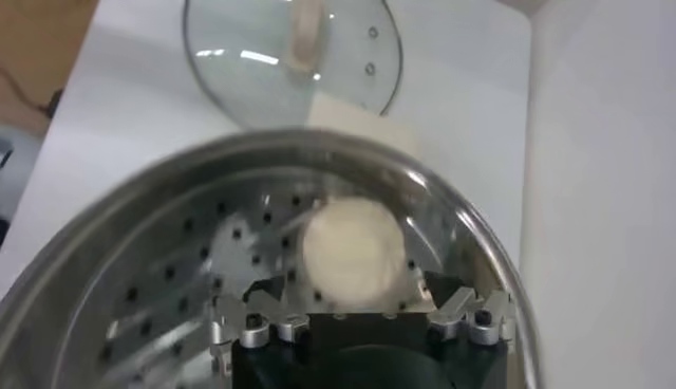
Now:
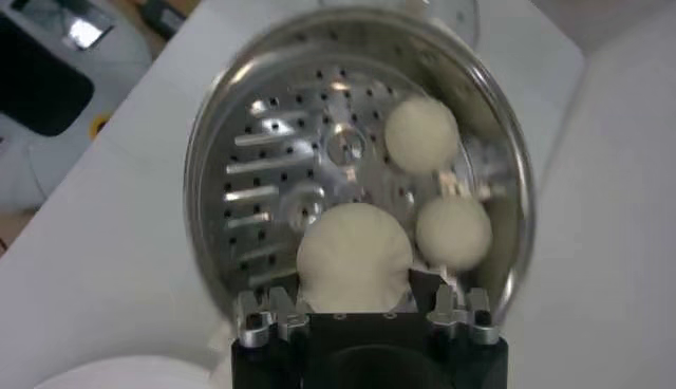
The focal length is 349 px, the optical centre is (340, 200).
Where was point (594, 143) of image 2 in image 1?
[571, 122]
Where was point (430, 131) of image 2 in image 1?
[354, 254]
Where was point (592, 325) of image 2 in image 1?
[642, 368]
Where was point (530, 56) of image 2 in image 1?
[468, 42]
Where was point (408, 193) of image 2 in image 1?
hidden
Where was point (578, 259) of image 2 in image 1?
[597, 277]
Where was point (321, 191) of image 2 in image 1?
hidden
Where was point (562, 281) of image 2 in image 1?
[586, 308]
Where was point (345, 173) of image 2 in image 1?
hidden
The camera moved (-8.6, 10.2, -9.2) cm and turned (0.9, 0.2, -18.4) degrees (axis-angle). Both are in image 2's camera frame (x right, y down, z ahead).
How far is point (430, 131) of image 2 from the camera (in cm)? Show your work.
In image 1: (354, 254)
Lens distortion: small
Without the rotation = (354, 254) rotated by (-0.9, -0.2, 18.4) degrees = (334, 261)
Parallax in y = 261 - 131 = 130 px
Pixels from centre = 261 - 200 = 61 px
Depth = (focal length · move down - pixels from centre · move ahead) / parallax = (349 · 10.2 - 61 · (-9.2)) / 130 = (3559.8 - (-561.2)) / 130 = 4121 / 130 = 31.7 cm
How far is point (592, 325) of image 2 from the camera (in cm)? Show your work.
In image 1: (642, 368)
Lens distortion: small
Without the rotation = (642, 368) rotated by (-0.9, -0.2, 18.4) degrees = (573, 462)
Parallax in y = 462 - 325 = 137 px
Pixels from centre = 462 - 200 = 262 px
Depth = (focal length · move down - pixels from centre · move ahead) / parallax = (349 · 10.2 - 262 · (-9.2)) / 137 = (3559.8 - (-2410.4)) / 137 = 5970.2 / 137 = 43.6 cm
